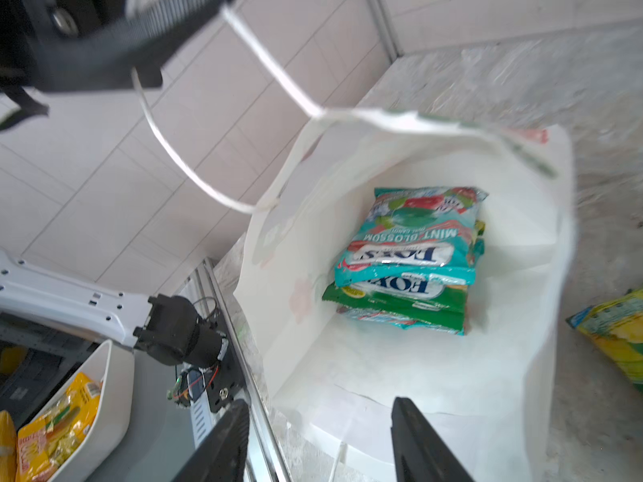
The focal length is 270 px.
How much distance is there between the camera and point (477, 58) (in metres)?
0.543

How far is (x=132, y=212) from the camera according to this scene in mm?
629

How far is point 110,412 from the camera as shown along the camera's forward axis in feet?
1.608

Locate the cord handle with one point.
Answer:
[181,158]

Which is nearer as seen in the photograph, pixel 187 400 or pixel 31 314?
pixel 31 314

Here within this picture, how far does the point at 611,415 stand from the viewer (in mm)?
201

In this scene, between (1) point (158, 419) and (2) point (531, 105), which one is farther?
(1) point (158, 419)

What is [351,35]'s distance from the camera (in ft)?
2.366

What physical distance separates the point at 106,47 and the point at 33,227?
2.141 feet

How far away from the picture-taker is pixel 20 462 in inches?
18.31

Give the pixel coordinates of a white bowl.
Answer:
(110,401)

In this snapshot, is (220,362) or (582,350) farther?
(220,362)

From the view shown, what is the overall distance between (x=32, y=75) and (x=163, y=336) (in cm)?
34.4

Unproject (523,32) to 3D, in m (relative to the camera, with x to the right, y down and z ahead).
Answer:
(0.363, -0.349, 0.517)

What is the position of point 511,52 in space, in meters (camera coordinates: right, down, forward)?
(0.330, -0.304, 0.496)

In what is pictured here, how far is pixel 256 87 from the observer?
0.662 metres

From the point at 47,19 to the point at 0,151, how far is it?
23.14 inches

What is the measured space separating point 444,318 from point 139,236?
0.692 metres

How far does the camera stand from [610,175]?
29.7 cm
